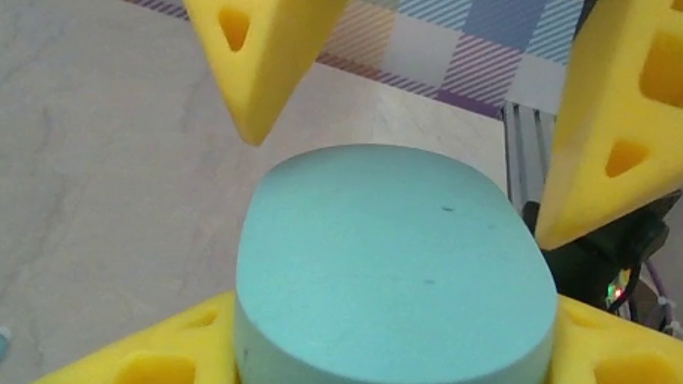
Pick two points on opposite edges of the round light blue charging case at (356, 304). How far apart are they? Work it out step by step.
Actual size ≈ 3.6 cm
Opposite edges: (236, 304), (556, 304)
Size in the image = 556 - 236 = 320 px
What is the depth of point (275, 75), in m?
0.097
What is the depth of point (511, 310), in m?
0.065
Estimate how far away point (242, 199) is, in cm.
51.7
